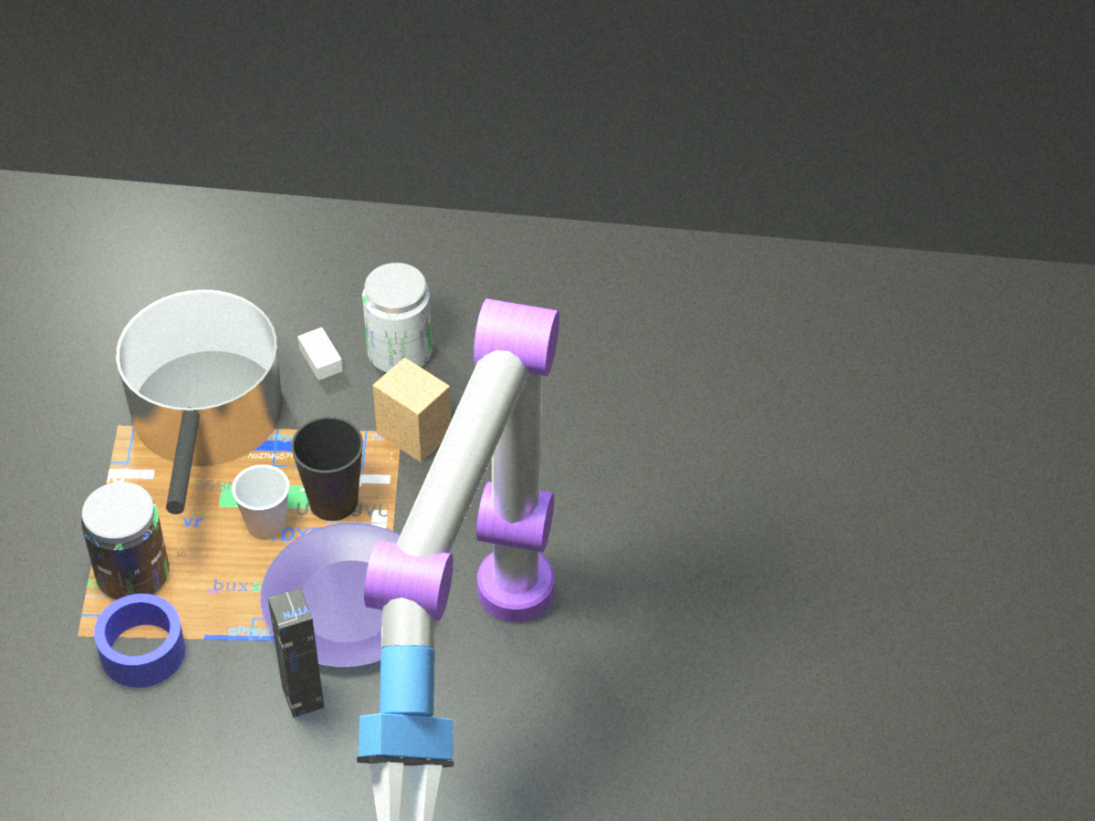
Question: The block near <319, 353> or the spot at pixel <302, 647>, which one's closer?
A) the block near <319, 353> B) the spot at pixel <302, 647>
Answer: B

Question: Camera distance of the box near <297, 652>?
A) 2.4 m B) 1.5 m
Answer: A

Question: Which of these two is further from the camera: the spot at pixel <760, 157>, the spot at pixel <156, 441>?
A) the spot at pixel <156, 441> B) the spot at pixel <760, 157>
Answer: B

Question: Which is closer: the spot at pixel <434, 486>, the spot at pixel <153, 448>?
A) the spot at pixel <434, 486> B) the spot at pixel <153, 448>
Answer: A

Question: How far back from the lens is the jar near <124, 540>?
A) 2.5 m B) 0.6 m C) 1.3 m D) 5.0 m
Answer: A

